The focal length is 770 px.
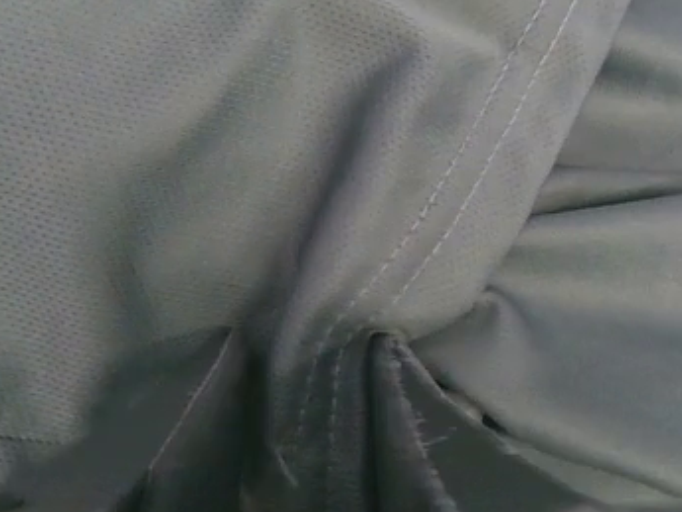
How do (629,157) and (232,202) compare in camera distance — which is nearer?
(232,202)

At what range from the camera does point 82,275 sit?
137 millimetres

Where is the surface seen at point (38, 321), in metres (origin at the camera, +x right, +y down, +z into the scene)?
(-0.053, 0.011, 0.136)

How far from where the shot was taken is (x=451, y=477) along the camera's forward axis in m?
0.082

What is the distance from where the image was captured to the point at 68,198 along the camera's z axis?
0.133 meters

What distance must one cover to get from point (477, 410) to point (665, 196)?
0.214ft

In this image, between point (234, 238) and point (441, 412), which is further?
point (234, 238)

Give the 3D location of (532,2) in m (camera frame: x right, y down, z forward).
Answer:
(0.038, -0.050, 0.149)

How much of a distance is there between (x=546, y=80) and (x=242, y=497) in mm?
99

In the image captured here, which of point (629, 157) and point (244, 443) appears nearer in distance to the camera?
point (244, 443)

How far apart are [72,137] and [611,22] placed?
0.108 metres

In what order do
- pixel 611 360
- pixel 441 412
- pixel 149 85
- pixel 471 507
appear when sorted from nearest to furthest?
pixel 471 507, pixel 441 412, pixel 149 85, pixel 611 360

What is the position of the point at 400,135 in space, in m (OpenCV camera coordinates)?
(0.011, -0.022, 0.140)

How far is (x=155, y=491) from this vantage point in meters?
0.079

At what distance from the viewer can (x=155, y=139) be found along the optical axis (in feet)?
0.445

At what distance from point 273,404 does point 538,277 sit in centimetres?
5.9

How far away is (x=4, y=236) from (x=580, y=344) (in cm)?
11.0

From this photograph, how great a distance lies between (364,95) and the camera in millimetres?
143

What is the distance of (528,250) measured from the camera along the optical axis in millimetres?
156

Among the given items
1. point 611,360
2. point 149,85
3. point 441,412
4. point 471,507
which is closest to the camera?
point 471,507

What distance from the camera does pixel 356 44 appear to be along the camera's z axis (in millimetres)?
141

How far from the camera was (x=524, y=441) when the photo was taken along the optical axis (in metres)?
0.150

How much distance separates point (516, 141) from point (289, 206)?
0.150ft
